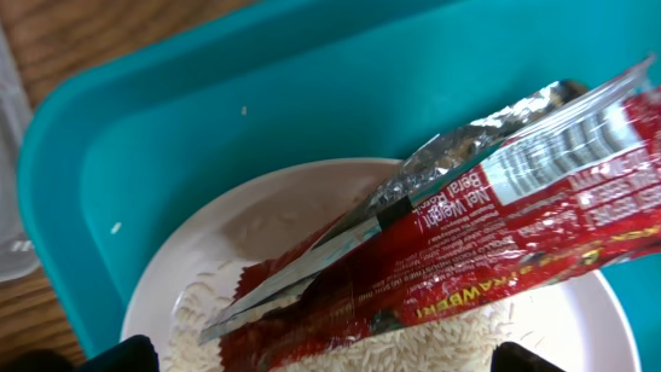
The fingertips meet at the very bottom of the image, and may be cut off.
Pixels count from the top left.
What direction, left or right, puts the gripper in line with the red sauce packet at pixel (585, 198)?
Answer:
right
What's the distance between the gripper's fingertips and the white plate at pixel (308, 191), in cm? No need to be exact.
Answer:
I'd put it at 6 cm.
